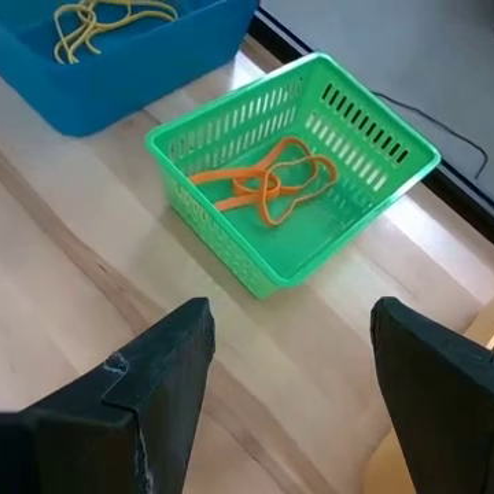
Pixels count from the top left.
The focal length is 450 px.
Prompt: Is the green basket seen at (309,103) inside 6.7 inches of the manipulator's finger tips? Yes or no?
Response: no

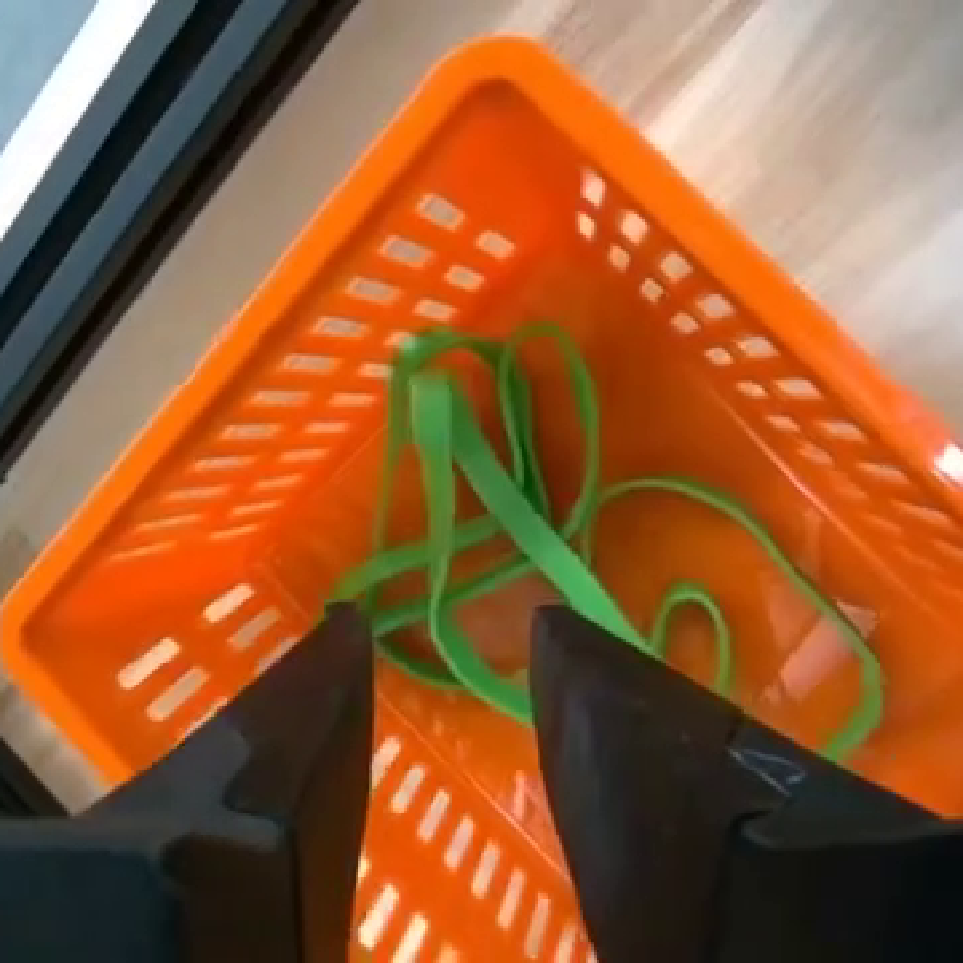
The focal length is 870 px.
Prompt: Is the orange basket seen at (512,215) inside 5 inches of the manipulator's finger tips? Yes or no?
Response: yes

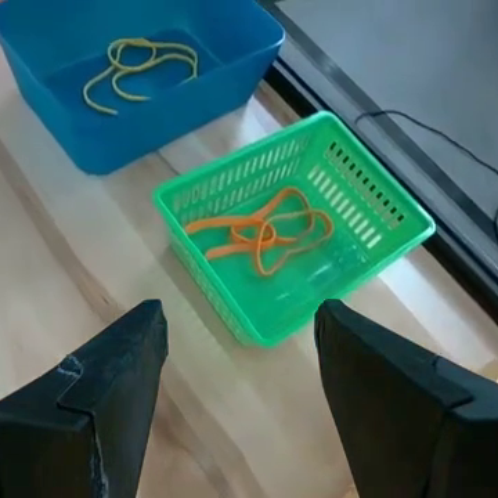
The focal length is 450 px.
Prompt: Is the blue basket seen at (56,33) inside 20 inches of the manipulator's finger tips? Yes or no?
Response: yes

